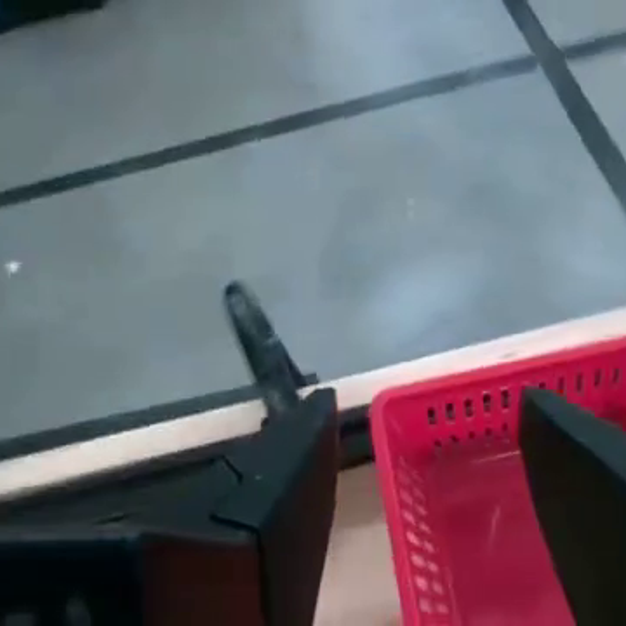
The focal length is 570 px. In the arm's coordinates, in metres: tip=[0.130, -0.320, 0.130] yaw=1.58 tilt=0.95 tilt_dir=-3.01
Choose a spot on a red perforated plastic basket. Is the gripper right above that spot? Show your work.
Red perforated plastic basket: pixel (486, 515)
Going straight down, the gripper lands at: (468, 548)
Gap right in the image ~ 0.008 m
Gap up in the image ~ 0.012 m
Image right, in the arm's axes = (cos(yaw), sin(yaw)) = (cos(1.58), sin(1.58)) = (-0.009, 1.000)
Image up, in the arm's axes = (-sin(yaw), cos(yaw)) = (-1.000, -0.009)
Move = gap right * image right + gap up * image up = 0.008 * (-0.009, 1.000) + 0.012 * (-1.000, -0.009) = (-0.012, 0.008) m
New position = tip + move = (0.130, -0.320) + (-0.012, 0.008) = (0.118, -0.312) m
Distance to move = sqrt((-0.012)**2 + 0.008**2) = 0.014 m
Lined up (within 0.02 m)? 0.014 < 0.02, so yes
